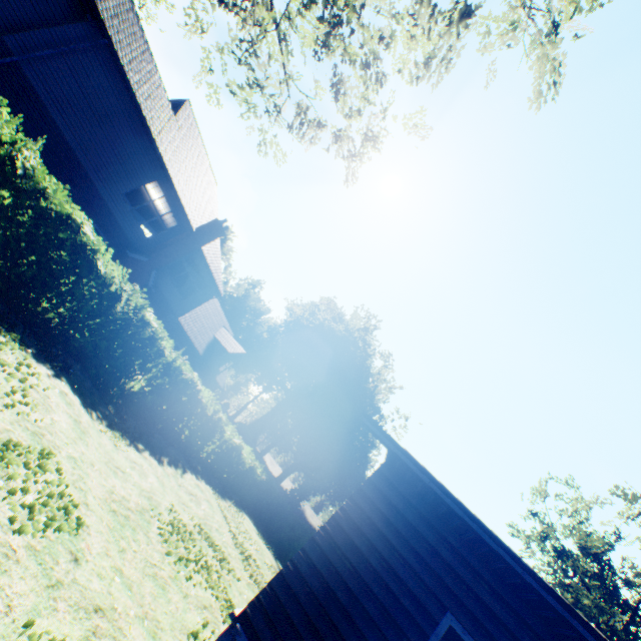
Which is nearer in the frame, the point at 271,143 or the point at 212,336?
the point at 271,143

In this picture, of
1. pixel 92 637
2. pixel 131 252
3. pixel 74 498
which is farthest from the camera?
pixel 131 252

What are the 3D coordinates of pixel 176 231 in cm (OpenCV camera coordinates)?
(-865, -534, 1930)

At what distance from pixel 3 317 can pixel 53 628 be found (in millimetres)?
6037

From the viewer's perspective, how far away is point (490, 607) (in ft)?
15.8

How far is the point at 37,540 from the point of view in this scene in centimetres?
363

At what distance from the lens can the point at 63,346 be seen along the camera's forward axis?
8.84 meters

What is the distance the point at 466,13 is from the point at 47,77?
15124 millimetres

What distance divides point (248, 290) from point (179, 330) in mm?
53559

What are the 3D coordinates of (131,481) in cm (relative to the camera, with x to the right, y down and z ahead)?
(-456, 389, 775)

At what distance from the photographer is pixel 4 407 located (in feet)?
15.4

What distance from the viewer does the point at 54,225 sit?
7.35m

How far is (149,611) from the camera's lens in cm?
494

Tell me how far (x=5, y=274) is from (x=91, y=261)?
1655mm

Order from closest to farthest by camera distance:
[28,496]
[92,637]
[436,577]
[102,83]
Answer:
[92,637]
[28,496]
[436,577]
[102,83]

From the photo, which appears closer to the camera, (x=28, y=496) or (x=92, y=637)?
(x=92, y=637)

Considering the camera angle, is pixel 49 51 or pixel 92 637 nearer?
pixel 92 637

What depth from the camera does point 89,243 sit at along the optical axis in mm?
7957

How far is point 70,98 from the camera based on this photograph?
43.4 feet

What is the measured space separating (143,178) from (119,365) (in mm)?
11348

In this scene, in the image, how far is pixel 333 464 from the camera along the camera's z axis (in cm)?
5712

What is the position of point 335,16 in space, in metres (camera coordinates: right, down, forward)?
(0.28, -5.94, 6.26)

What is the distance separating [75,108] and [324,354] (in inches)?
1581
